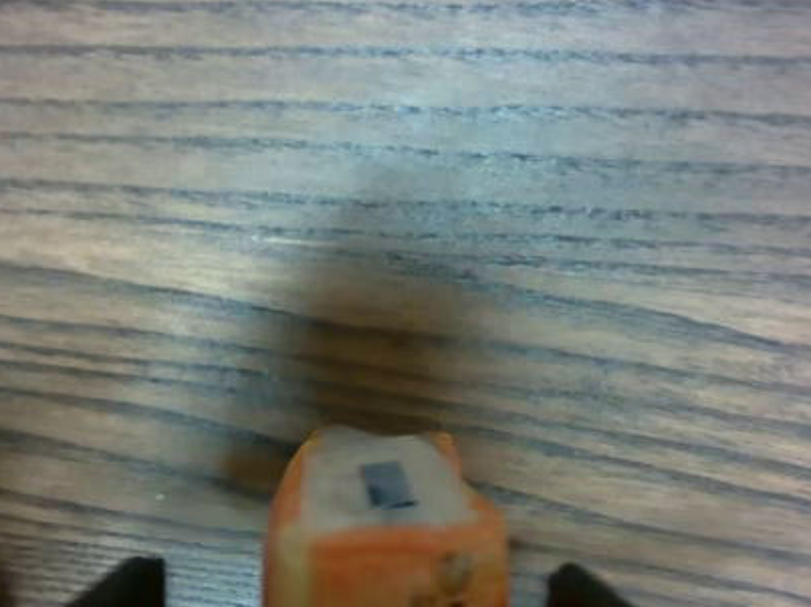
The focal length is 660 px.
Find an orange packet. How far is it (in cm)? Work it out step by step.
Position in the image: (386, 575)
Endpoints: (265, 572), (507, 581)
Size in pixels = √((507 - 265)² + (581 - 572)²) = 242 px
True size ≈ 2.6 cm
Distance from the camera = focal length × true size / size in pixels = 660 × 2.6 / 242 = 7.1 cm
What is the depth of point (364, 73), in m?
0.110
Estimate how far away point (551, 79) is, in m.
0.109
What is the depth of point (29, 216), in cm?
11.5
